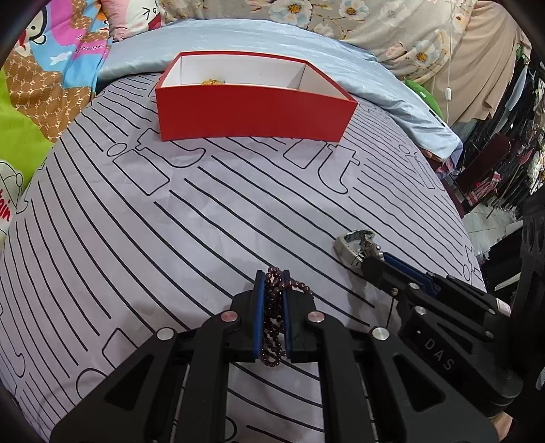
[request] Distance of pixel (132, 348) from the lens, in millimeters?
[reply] It's about 98 millimeters away.
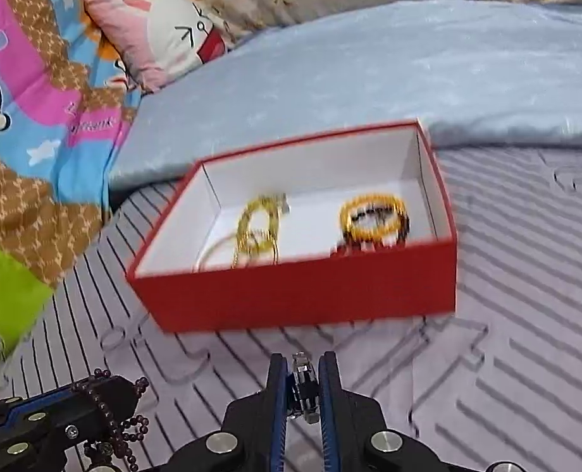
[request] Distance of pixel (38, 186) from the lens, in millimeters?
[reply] It's about 505 millimeters away.
